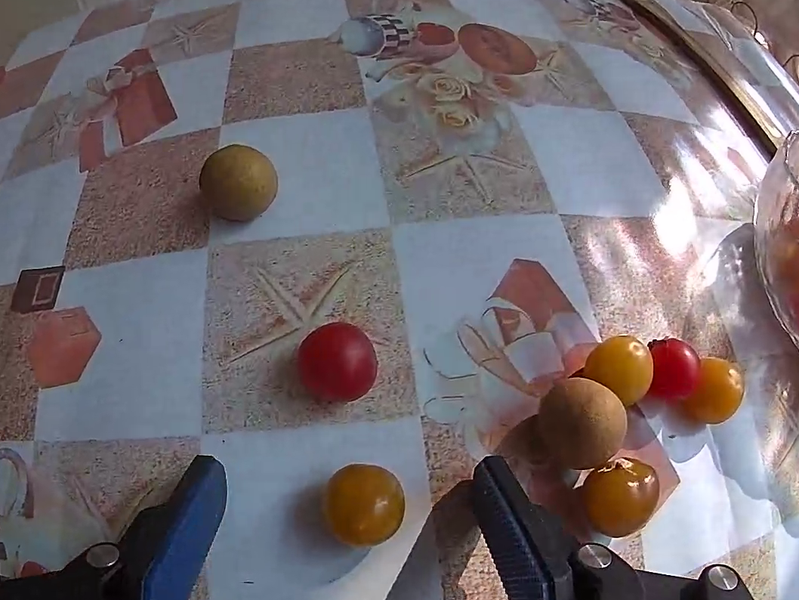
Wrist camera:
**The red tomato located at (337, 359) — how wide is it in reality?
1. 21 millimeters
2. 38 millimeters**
1

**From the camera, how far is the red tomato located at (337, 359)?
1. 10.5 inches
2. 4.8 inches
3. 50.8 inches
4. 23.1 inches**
2

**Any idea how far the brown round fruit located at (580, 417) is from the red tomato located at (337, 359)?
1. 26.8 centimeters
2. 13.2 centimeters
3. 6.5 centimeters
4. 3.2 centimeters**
3

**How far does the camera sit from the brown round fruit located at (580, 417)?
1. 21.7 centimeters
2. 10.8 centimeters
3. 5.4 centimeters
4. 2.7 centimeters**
2

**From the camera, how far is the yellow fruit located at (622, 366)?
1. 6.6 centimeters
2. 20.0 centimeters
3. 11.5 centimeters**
3

